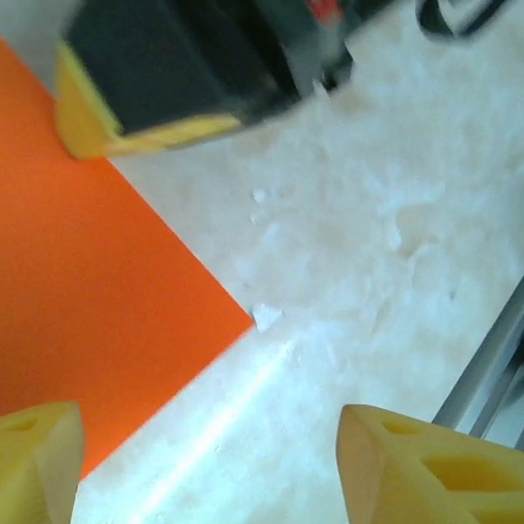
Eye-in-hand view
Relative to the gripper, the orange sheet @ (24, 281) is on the left.
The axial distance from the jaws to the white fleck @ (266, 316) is 11 cm.
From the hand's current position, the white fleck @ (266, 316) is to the right.
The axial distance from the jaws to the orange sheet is 8 cm.
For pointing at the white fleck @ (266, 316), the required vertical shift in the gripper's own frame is down.
